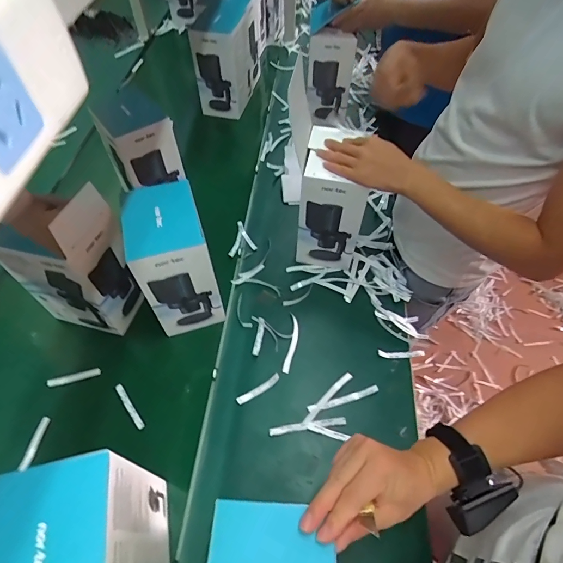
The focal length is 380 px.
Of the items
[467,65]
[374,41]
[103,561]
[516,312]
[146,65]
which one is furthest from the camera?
[516,312]

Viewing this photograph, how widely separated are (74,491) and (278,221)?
0.656 meters

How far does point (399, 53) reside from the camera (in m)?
0.601

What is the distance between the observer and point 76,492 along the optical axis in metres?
0.371

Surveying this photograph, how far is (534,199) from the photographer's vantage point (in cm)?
55.3

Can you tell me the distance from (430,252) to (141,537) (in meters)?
0.641

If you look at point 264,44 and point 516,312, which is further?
point 516,312

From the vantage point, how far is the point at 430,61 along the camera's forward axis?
688mm

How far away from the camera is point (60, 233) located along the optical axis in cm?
50.4

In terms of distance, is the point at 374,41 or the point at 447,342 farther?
the point at 447,342

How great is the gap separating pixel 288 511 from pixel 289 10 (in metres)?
1.534

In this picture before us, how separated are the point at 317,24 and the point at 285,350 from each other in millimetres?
779

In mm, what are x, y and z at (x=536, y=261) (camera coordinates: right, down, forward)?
(351, -28, 519)

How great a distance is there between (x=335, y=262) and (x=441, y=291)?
21.9 cm

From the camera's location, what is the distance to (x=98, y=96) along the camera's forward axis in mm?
1141

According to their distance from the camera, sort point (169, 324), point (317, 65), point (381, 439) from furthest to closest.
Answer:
1. point (317, 65)
2. point (169, 324)
3. point (381, 439)

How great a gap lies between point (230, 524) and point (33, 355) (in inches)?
22.78

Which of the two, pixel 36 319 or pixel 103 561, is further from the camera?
pixel 36 319

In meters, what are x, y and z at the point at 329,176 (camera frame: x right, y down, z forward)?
(0.079, -0.173, 0.619)

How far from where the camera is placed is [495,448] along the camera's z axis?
39.9 cm

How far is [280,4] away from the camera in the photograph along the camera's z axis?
1.332m

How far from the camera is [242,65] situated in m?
1.089

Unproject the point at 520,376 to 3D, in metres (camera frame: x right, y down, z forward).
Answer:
(0.923, 0.367, 1.455)
